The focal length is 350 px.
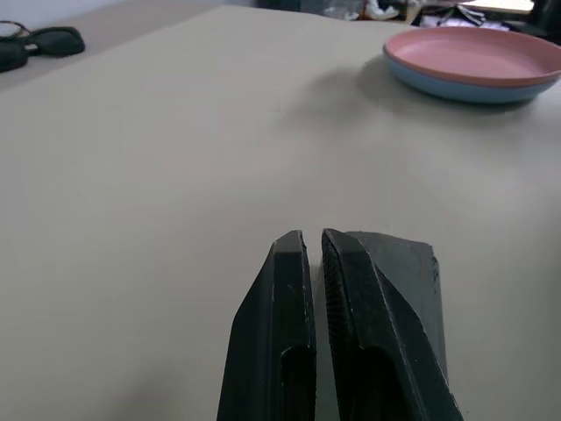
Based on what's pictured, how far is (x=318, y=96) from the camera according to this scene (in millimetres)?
365

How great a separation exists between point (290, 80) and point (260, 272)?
0.36 meters

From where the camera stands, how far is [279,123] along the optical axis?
1.055 feet

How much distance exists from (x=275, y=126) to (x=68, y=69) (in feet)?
1.00

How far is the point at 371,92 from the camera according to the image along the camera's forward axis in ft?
1.22

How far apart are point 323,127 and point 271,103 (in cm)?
6.9

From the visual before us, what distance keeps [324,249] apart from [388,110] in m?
0.28

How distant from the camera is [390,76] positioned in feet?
1.32

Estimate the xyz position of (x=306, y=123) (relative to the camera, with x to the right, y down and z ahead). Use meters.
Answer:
(0.023, -0.082, 0.322)

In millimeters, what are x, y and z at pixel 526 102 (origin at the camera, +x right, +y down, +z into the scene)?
(255, -114, 356)

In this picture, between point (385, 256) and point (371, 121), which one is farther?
point (371, 121)

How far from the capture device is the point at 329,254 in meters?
0.09

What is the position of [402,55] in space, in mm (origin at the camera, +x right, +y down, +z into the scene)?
(152, -196, 431)

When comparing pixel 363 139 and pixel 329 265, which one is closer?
pixel 329 265

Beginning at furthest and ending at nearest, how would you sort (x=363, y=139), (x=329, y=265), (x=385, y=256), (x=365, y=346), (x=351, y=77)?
(x=351, y=77) → (x=363, y=139) → (x=385, y=256) → (x=329, y=265) → (x=365, y=346)

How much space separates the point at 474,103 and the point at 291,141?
0.673 feet

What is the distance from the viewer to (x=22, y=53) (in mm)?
441

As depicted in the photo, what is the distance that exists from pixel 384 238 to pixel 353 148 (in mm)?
134

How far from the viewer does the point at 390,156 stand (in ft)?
0.93

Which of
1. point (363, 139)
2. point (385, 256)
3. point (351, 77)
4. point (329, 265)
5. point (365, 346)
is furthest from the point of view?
point (351, 77)

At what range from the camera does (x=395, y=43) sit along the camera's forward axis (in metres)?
0.43

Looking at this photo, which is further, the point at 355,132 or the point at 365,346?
the point at 355,132

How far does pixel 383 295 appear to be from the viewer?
0.07 meters
